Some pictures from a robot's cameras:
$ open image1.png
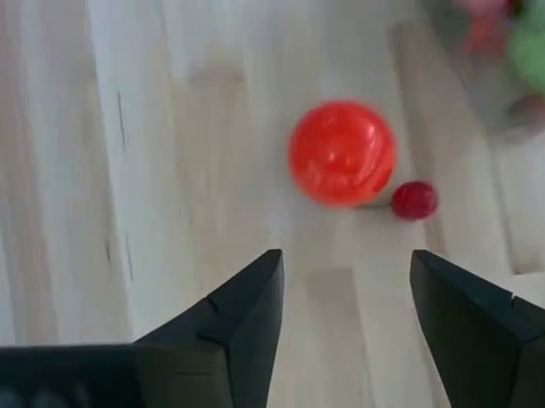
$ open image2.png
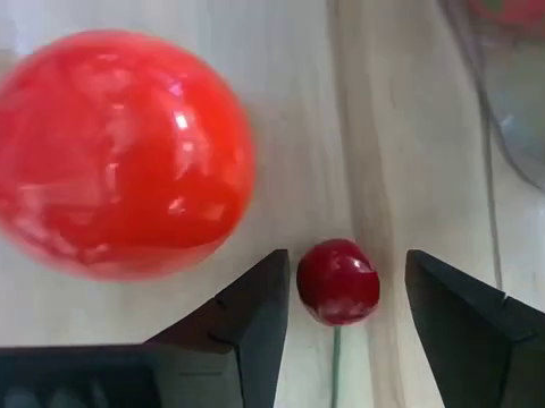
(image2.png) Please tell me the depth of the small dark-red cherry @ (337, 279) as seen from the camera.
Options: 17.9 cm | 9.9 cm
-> 9.9 cm
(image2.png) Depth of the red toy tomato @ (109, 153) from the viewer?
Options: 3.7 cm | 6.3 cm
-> 6.3 cm
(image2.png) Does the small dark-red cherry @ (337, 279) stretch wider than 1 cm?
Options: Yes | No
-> Yes
